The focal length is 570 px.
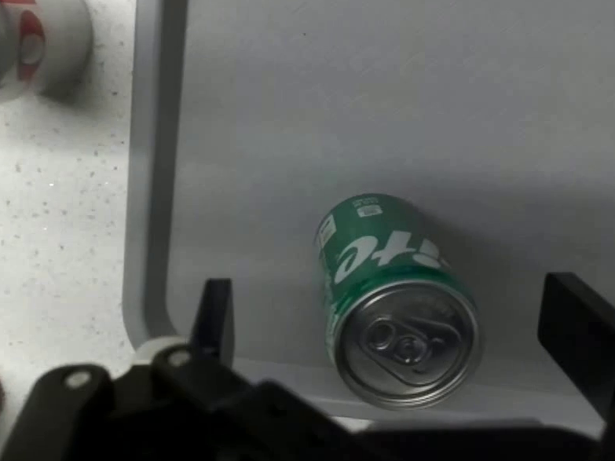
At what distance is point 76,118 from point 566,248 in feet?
0.857

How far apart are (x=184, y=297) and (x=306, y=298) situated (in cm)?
6.7

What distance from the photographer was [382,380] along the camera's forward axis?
210mm

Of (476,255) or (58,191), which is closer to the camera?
(58,191)

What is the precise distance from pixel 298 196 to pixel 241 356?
101 mm

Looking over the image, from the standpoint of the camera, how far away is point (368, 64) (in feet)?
0.899

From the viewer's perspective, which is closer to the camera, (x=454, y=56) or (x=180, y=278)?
(x=454, y=56)

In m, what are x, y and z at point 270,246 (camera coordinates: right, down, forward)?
(-0.020, 0.008, 0.303)

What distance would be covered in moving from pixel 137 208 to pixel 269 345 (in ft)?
0.356

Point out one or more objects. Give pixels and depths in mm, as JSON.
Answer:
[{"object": "green can", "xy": [396, 300], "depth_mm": 201}]

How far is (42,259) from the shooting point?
30.2 cm

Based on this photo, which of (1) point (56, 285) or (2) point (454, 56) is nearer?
(2) point (454, 56)

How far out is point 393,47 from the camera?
27.2cm

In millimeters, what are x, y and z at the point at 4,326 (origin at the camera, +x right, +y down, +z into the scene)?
(-171, 54, 314)

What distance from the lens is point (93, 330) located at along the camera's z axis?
1.041ft

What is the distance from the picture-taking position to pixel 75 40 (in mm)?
240

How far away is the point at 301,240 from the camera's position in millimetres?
303

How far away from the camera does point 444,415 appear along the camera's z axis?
13.55 inches
